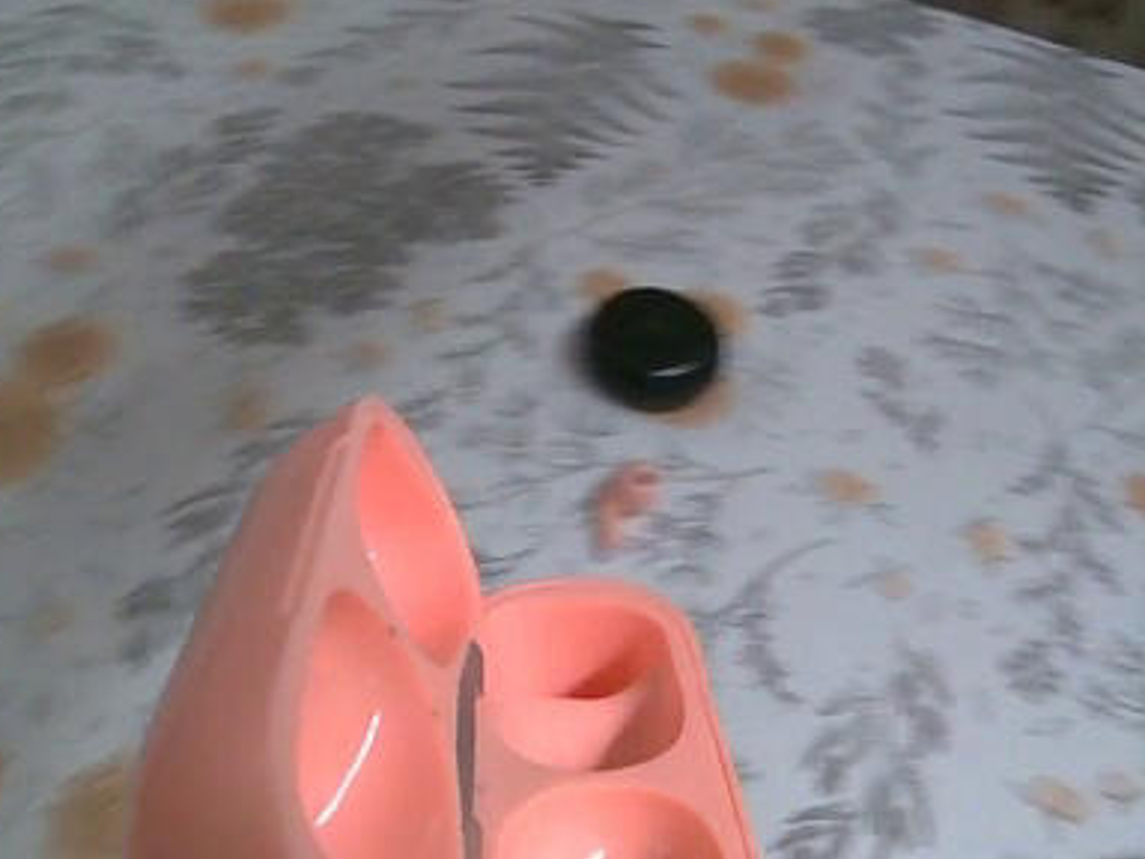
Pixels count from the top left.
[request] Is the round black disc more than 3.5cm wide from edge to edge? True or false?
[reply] true
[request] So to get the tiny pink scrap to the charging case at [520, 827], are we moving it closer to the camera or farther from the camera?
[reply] closer
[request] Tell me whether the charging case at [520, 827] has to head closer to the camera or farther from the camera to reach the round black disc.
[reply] farther
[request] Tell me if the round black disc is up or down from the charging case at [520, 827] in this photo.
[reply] up
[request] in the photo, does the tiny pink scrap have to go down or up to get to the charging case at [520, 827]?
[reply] down
